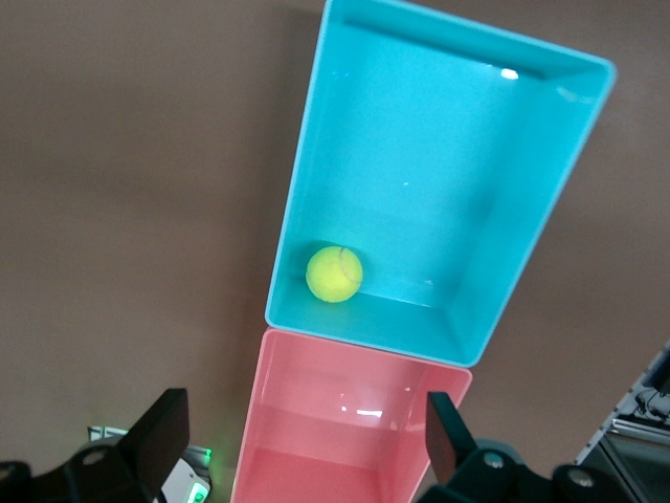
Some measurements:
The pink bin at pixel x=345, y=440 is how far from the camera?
Looks like 633 mm.
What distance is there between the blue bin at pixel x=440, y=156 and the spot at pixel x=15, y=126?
About 468 mm apart.
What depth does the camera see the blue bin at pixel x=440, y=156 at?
Depth: 441 mm.
